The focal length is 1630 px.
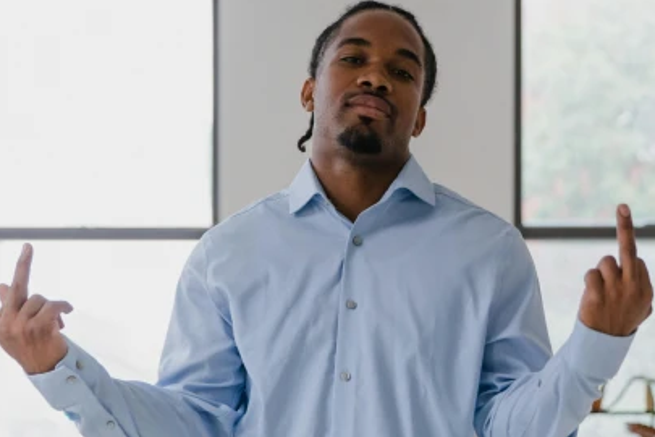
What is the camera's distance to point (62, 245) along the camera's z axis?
20.3 feet

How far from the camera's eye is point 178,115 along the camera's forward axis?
6191 mm

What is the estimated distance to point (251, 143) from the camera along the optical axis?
595cm

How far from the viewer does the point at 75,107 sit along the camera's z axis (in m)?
6.21

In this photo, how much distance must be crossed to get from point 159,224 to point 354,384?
14.3ft

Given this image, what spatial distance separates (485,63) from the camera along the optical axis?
5.97 meters

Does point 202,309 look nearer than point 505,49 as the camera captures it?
Yes

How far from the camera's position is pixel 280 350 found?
1902 millimetres

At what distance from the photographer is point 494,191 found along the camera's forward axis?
5.94 meters

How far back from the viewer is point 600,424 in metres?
6.08

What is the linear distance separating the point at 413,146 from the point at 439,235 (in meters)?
4.00

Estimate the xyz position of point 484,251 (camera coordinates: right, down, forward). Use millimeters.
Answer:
(183, 39, 1908)

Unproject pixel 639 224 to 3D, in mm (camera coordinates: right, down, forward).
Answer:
(1177, 22, 6143)

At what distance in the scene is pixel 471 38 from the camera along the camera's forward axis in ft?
19.6

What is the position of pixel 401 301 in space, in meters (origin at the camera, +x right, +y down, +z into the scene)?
(0.09, 0.10, 1.89)

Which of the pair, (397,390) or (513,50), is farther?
(513,50)

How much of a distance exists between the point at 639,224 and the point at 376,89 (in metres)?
4.40

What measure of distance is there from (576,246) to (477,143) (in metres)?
0.56

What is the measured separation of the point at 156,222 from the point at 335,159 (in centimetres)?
427

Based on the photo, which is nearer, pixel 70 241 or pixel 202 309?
pixel 202 309

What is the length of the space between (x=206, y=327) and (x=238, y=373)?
0.07 metres
